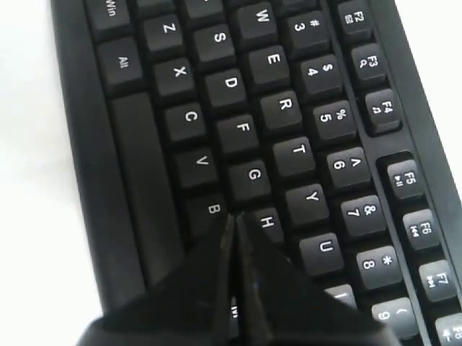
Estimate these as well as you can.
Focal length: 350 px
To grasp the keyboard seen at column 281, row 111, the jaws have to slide right.
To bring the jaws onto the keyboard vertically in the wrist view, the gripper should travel four centimetres up.
